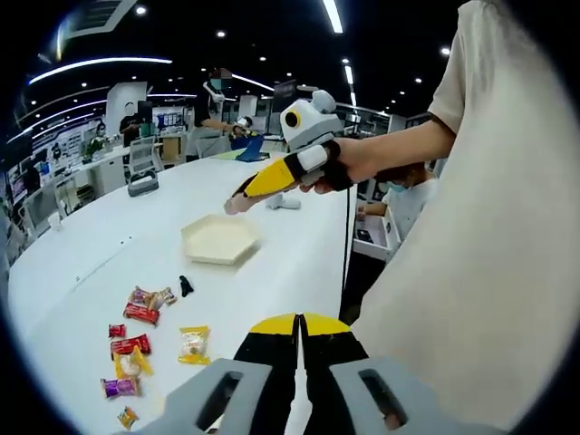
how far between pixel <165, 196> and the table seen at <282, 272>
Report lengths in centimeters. 64.1
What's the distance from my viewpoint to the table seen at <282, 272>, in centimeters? 42.1
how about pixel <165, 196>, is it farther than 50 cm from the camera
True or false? true
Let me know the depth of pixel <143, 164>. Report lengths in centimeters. 205.7
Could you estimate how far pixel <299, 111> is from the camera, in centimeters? 22.6
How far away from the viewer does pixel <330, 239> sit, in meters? 0.563
